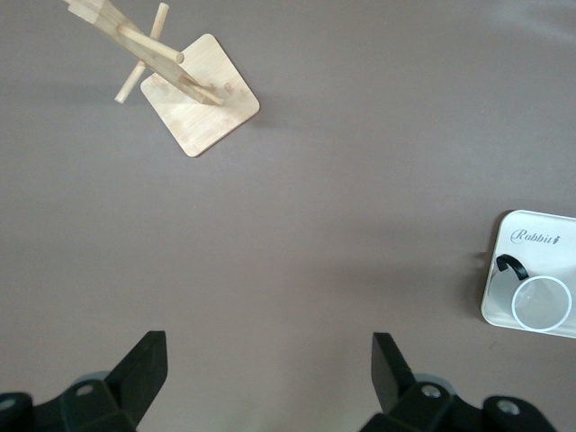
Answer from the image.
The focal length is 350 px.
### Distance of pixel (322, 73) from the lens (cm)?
61.7

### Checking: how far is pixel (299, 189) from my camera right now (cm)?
64.2

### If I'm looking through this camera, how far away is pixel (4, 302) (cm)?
68.4

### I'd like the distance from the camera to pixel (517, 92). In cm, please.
61.0

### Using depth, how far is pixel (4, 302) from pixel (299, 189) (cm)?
62.2

